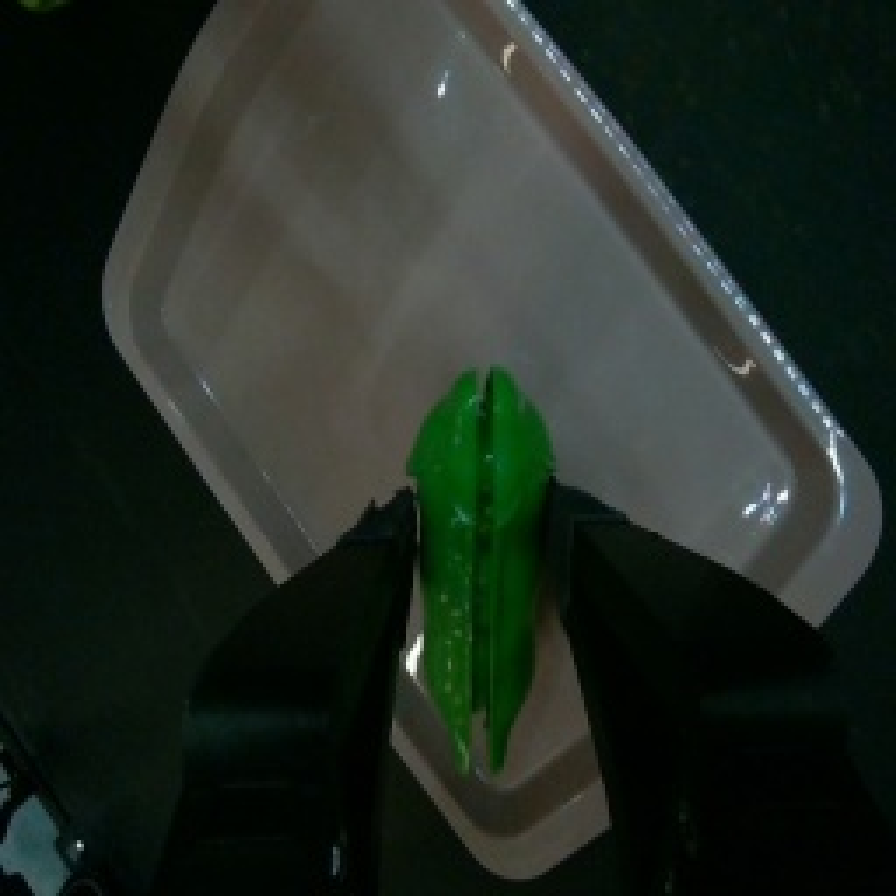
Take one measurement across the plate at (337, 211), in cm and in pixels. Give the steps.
Physical size ≈ 16.2 cm
Edges: (235, 520), (673, 200)
Apparent size = √((673 - 235)² + (520 - 200)²) = 542 px
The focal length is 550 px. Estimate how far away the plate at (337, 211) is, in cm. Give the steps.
Depth = focal length · physical size / apparent size = 550 · 16.2 / 542 = 16.4 cm
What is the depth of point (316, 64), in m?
0.176
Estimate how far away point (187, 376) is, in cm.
20.6
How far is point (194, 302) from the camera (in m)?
0.200
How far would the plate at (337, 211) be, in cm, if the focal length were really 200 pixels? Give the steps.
Depth = focal length · physical size / apparent size = 200 · 16.2 / 542 = 6.0 cm
